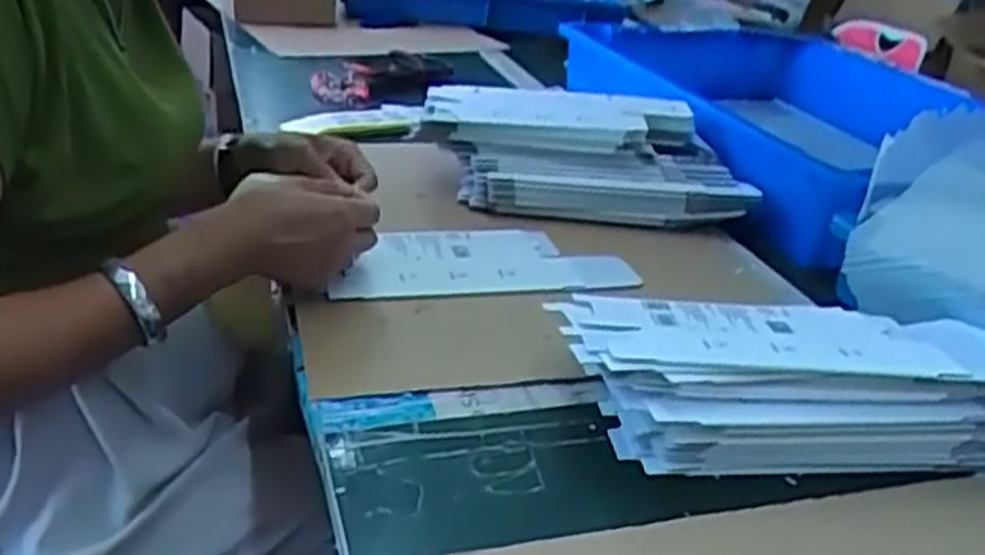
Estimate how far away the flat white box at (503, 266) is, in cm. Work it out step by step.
Edges: (327, 286), (640, 276)
Real size ≈ 27.3 cm
Size in pixels = sqrt((640 - 327)^2 + (286 - 276)^2) = 313 px
Focal length ≈ 900 px
Distance from the camera = focal length * real size / size in pixels = 900 * 27.3 / 313 = 78.5 cm
